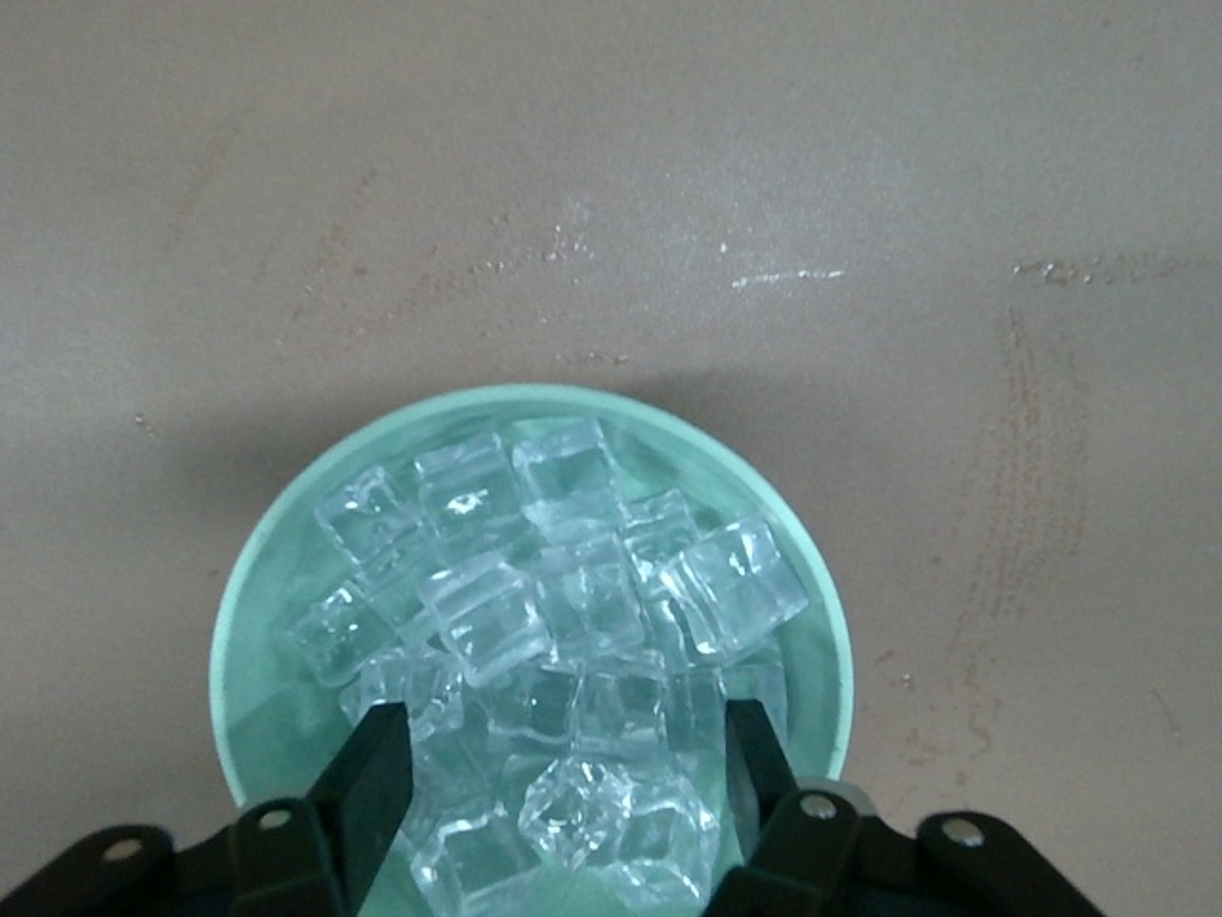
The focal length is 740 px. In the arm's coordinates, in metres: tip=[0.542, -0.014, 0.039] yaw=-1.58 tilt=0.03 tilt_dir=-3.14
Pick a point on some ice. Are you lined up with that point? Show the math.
Ice: pixel (539, 633)
Where the gripper would land: (568, 718)
Offset right in the image ≈ -0.006 m
Offset up in the image ≈ 0.020 m
Image right, in the arm's axes = (cos(yaw), sin(yaw)) = (cos(-1.58), sin(-1.58)) = (-0.009, -1.000)
Image up, in the arm's axes = (-sin(yaw), cos(yaw)) = (1.000, -0.009)
Move = offset right × image right + offset up × image up = -0.006 × (-0.009, -1.000) + 0.020 × (1.000, -0.009) = (0.020, 0.006) m
Target = tip + move = (0.542, -0.014) + (0.020, 0.006) = (0.562, -0.008) m
Distance to move = √(0.020² + 0.006²) = 0.021 m
Lined up (within 0.02 m)? 0.021 ≥ 0.02, so no
